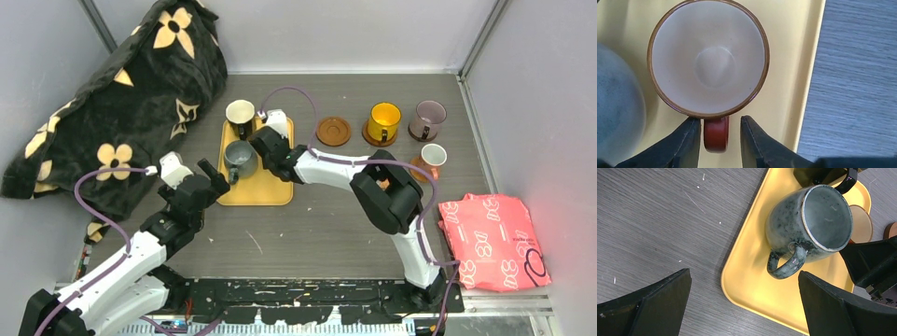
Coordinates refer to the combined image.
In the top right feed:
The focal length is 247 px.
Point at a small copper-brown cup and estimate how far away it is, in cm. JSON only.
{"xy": [708, 56], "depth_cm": 14.1}
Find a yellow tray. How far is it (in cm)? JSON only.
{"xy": [790, 12], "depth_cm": 17.8}
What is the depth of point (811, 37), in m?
0.174
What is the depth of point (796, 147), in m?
0.170
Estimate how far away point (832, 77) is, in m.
0.180
